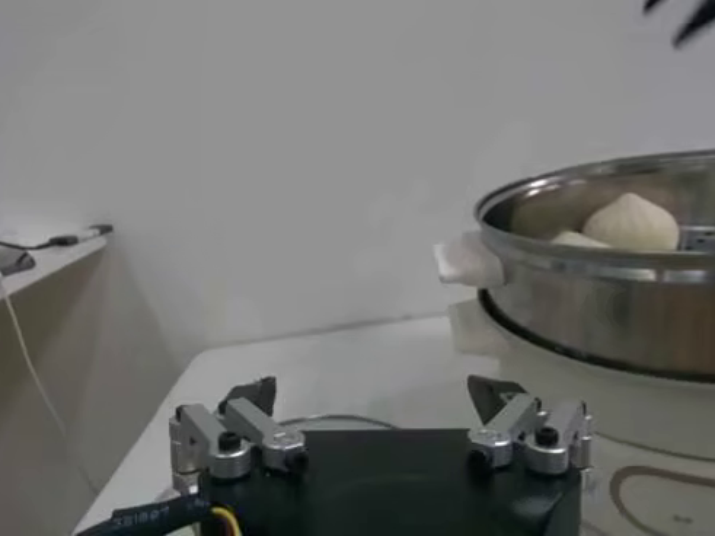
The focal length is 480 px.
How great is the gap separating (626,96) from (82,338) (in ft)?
2.852

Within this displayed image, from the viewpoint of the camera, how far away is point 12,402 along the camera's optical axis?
0.802 meters

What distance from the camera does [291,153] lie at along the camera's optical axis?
659 mm

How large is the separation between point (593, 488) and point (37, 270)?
0.606 metres

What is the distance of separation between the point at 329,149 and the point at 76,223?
1.300 feet

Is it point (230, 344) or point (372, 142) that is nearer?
point (372, 142)

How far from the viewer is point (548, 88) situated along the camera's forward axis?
618 millimetres

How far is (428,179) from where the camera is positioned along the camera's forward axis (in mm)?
662

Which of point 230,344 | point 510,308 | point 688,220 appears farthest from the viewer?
point 230,344

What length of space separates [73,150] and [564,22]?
2.225 feet

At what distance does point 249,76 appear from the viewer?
2.070 ft

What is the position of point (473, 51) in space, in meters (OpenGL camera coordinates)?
(0.148, 0.274, -0.610)

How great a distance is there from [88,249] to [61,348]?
8.78 inches

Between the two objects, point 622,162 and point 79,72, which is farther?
point 79,72

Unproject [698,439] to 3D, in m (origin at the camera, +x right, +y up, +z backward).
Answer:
(0.193, -0.097, -0.271)

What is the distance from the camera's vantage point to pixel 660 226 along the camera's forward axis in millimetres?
411

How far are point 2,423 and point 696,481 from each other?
3.253ft

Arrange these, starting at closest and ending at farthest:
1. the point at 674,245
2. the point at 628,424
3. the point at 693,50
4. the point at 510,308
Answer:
the point at 628,424
the point at 510,308
the point at 674,245
the point at 693,50

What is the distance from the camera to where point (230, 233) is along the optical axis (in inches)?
27.48

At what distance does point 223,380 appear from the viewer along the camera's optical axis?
651mm

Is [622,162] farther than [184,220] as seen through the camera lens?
No

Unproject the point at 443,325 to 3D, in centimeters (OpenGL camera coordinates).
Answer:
(12.2, -8.2, -68.4)

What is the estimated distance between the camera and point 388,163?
65.8 centimetres
